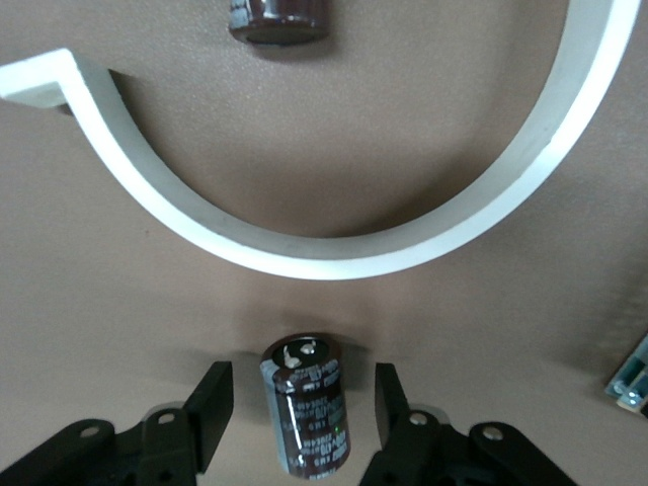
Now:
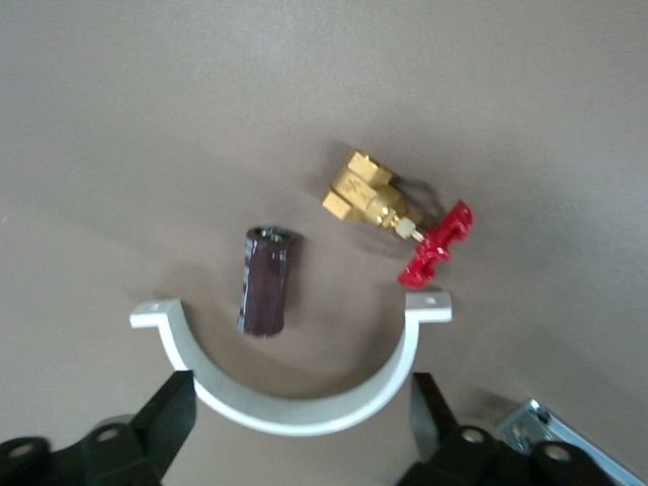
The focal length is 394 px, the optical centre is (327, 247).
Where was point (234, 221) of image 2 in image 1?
out of view
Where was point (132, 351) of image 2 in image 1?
[43, 217]
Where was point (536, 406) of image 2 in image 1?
out of view
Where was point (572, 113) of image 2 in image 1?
out of view
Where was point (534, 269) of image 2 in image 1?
out of view
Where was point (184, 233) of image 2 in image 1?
out of view
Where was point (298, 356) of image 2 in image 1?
[364, 129]
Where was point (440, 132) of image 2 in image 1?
out of view
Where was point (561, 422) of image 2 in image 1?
out of view
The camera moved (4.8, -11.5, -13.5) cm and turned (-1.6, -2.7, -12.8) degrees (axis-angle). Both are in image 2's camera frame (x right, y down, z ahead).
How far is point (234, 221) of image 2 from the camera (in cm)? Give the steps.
Match in image 1: out of view, so can't triangulate
Depth ≈ 24.4 cm
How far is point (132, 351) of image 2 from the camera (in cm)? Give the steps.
Match in image 1: (43, 217)
Lens distortion: small
Without the rotation = (43, 217) rotated by (1.6, 2.7, 12.8) degrees = (83, 149)
Disparity in y = 149 - 351 = -202 px
Pixels from centre = 149 - 247 = -98 px
Depth = (focal length · move down - pixels from centre · move ahead) / disparity = (394 · (-11.5) - (-98) · (-13.5)) / (-202) = (-4531 - 1323) / (-202) = -5854 / (-202) = 29.0 cm
